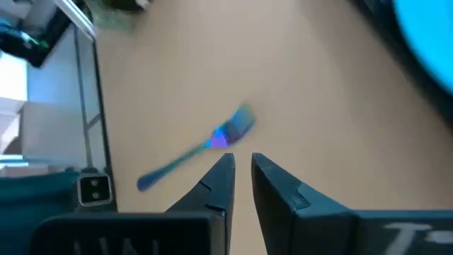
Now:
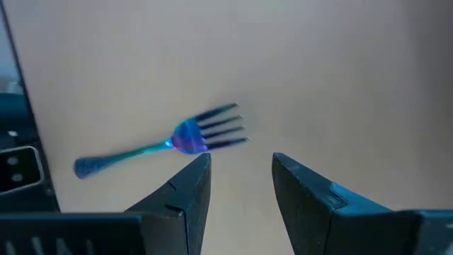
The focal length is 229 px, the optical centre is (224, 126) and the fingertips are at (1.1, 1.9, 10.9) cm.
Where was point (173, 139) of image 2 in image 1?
[212, 140]
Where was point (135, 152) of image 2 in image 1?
[186, 157]
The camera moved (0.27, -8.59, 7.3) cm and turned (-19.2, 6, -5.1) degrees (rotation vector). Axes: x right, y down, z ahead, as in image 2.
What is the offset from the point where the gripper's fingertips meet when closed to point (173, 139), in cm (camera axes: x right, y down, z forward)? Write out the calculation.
Same point in image 1: (212, 140)
Lens distortion: small
Without the rotation = (212, 140) rotated by (19.2, -6, 5.1) degrees = (189, 59)
Disparity in y = 59 − 139 = -80 px
Pixels from centre = 59 − 126 = -67 px
Depth = (focal length × move down − pixels from centre × move ahead) / disparity = (229 × (-8.59) − (-67) × 7.3) / (-80) = (-1967.11 − (-489.1)) / (-80) = -1478.01 / (-80) = 18.5 cm
Right of the camera = (x − centre x) × depth / focal length = (173 − 224) × 18.5 / 229 = -4.1 cm
Down from the camera = (y − centre y) × depth / focal length = (139 − 126) × 18.5 / 229 = 1.1 cm
Offset = (right, down, depth) − fingertips = (-4.1, 1.1, 18.5) − (1.1, 1.9, 10.9) = (-5.2, -0.8, 7.6) cm
Is that point where the fingertips would close? no
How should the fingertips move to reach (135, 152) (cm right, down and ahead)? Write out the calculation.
Same point in image 1: (186, 157)
Lens distortion: small
Without the rotation = (186, 157) rotated by (19.2, -6, 5.1) degrees = (161, 74)
Disparity in y = 74 − 152 = -78 px
Pixels from centre = 74 − 126 = -52 px
Depth = (focal length × move down − pixels from centre × move ahead) / disparity = (229 × (-8.59) − (-52) × 7.3) / (-78) = (-1967.11 − (-379.6)) / (-78) = -1587.51 / (-78) = 20.4 cm
Right of the camera = (x − centre x) × depth / focal length = (135 − 224) × 20.4 / 229 = -7.9 cm
Down from the camera = (y − centre y) × depth / focal length = (152 − 126) × 20.4 / 229 = 2.3 cm
Offset = (right, down, depth) − fingertips = (-7.9, 2.3, 20.4) − (1.1, 1.9, 10.9) = (-9.0, 0.4, 9.5) cm
Is that point where the fingertips would close? no
